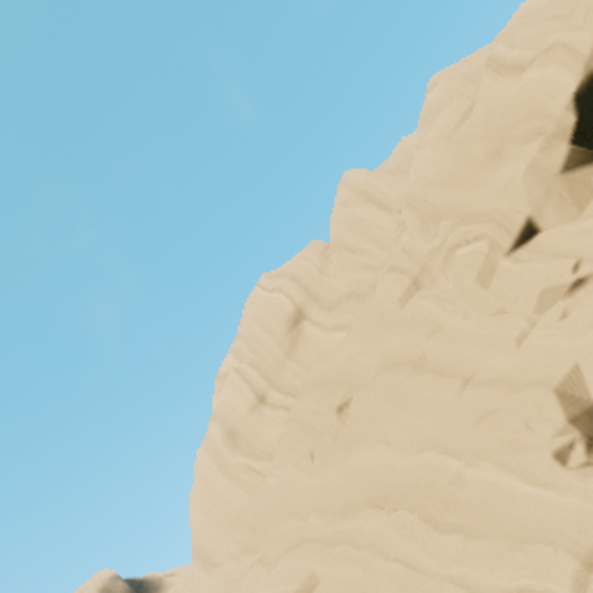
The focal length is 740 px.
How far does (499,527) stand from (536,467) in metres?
1.32

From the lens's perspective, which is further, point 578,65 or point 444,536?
point 578,65

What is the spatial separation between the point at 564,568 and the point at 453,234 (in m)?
9.75

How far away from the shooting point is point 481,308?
17.9m

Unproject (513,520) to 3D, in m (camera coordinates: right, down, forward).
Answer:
(3.87, 3.90, 12.84)

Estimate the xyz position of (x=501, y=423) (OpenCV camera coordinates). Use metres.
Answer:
(4.27, 2.57, 14.86)

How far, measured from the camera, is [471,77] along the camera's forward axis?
2001 centimetres

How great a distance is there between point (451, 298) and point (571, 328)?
3.85m

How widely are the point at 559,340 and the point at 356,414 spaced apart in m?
6.05

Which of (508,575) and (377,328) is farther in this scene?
(377,328)

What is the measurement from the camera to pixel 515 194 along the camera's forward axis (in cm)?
1767

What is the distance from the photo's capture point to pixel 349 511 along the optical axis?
1624 centimetres

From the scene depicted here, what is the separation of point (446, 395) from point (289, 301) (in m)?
11.4

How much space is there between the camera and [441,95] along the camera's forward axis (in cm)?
2106

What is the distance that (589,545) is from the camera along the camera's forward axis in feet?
37.3

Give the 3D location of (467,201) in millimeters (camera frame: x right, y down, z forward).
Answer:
(4613, -2529, 19046)

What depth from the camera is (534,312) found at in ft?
54.1

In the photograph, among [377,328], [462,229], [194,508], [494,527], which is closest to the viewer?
[494,527]

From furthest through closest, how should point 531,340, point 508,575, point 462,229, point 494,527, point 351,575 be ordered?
point 462,229 > point 531,340 > point 351,575 > point 494,527 > point 508,575

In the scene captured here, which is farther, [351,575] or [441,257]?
[441,257]

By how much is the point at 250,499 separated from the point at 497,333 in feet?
30.5

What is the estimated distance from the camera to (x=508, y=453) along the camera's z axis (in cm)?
1406

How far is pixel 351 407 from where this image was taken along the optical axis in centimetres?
1987
